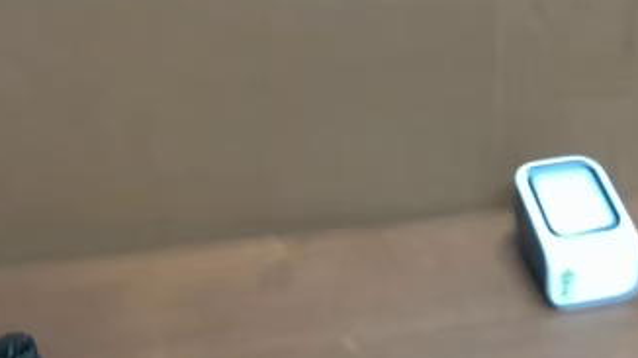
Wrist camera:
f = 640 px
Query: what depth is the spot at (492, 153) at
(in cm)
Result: approx. 69.2 cm
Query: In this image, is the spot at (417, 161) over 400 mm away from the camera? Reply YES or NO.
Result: YES
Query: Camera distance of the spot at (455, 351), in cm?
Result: approx. 55.6 cm
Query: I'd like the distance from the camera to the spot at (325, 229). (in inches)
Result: approx. 28.5 in
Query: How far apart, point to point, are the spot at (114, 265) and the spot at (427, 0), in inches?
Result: approx. 17.1 in
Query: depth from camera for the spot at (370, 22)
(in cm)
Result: approx. 61.4 cm
